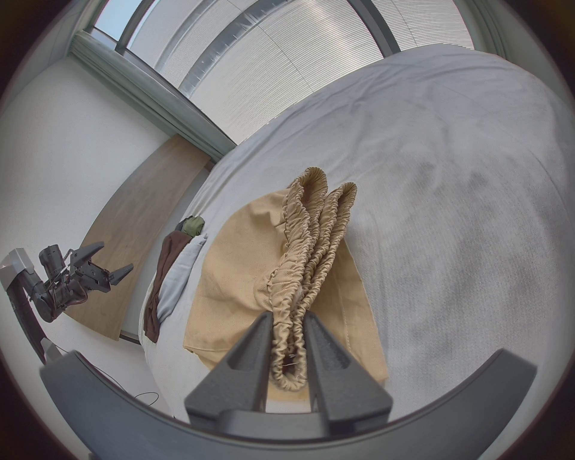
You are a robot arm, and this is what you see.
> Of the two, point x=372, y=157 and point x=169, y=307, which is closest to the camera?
Point x=372, y=157 is closer.
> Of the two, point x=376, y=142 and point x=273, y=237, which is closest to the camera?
Point x=273, y=237 is closer.
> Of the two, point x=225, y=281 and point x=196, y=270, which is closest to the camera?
Point x=225, y=281 is closer.
